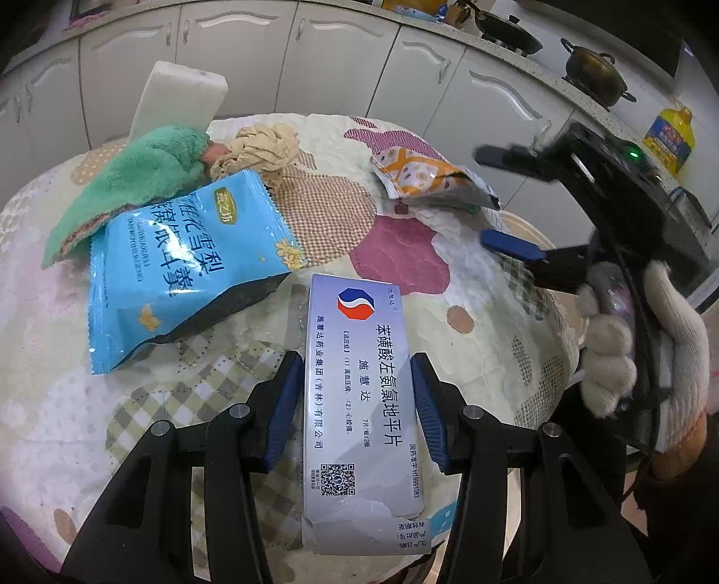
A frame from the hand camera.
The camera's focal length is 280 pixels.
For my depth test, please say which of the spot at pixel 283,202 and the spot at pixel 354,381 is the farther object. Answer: the spot at pixel 283,202
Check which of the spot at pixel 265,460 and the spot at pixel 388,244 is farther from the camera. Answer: the spot at pixel 388,244
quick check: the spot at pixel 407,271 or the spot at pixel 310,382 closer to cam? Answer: the spot at pixel 310,382
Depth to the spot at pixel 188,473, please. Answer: about 0.060 meters
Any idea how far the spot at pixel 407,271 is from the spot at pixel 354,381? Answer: about 0.100 meters
